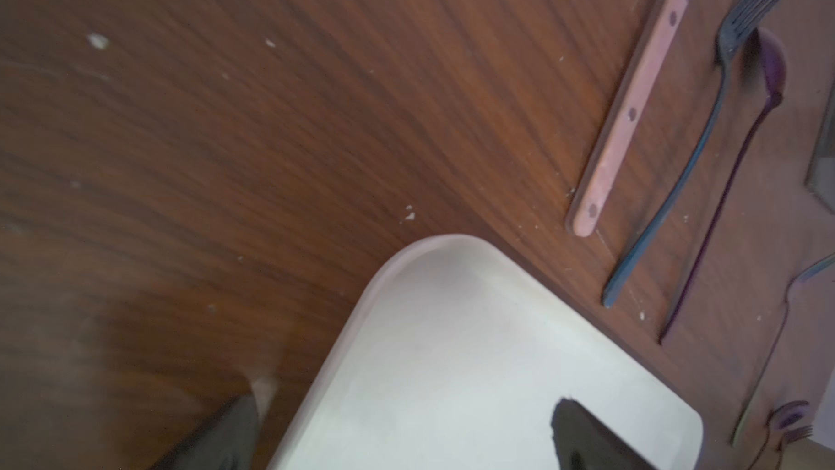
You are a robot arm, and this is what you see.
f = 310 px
gripper translation to the fork at [737, 27]	right: 21.6 cm; up: 10.8 cm; forward: 16.9 cm
